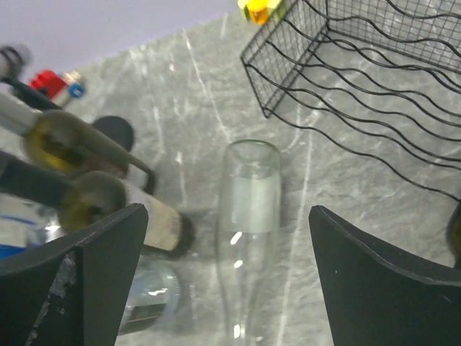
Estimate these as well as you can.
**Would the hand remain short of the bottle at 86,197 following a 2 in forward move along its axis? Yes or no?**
Yes

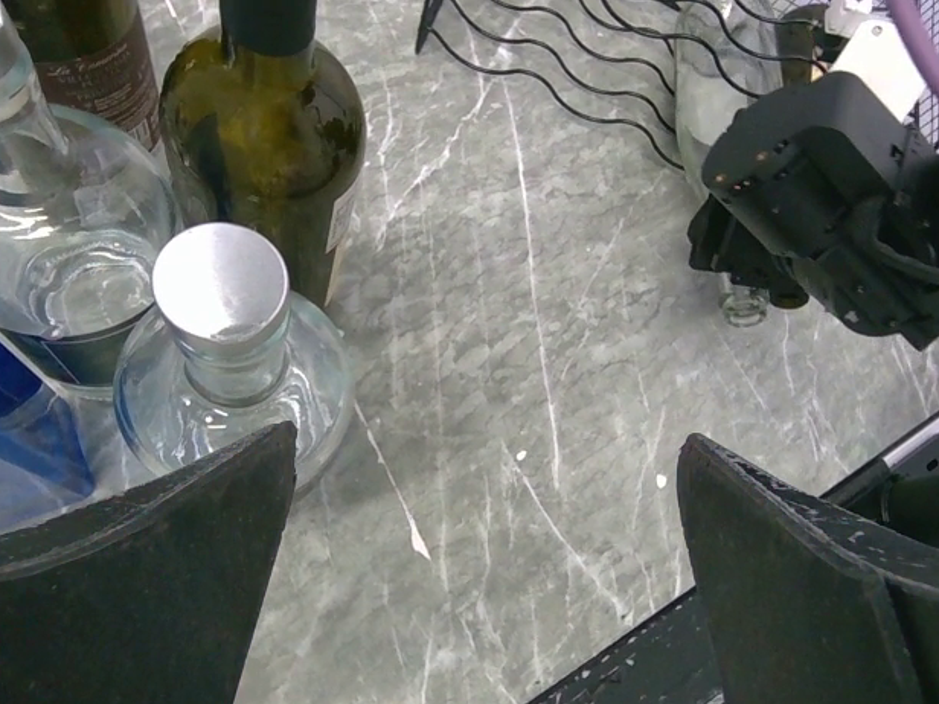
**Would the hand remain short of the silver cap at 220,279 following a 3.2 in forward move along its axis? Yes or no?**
No

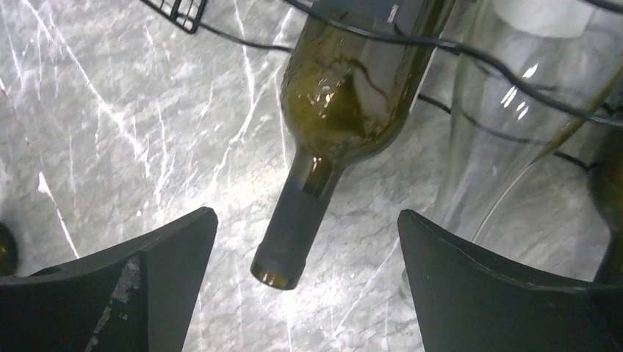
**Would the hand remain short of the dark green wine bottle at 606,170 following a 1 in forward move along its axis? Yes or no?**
Yes

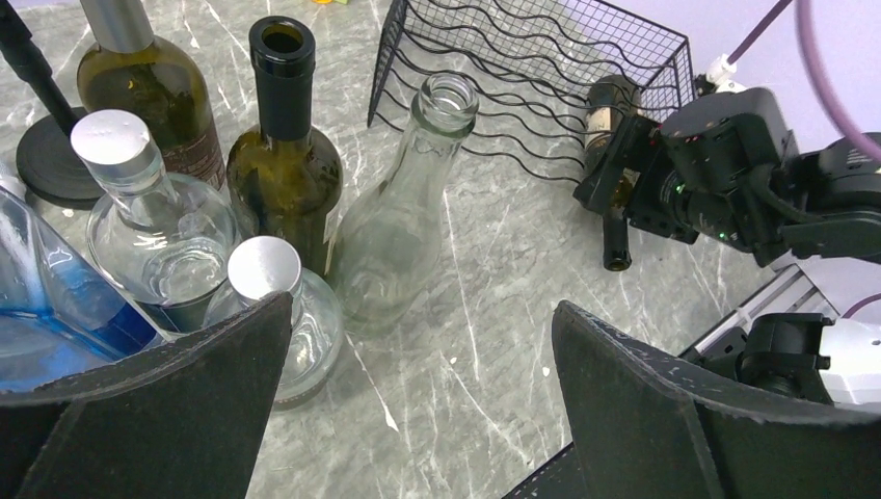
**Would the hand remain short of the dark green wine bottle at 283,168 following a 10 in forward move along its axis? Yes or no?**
No

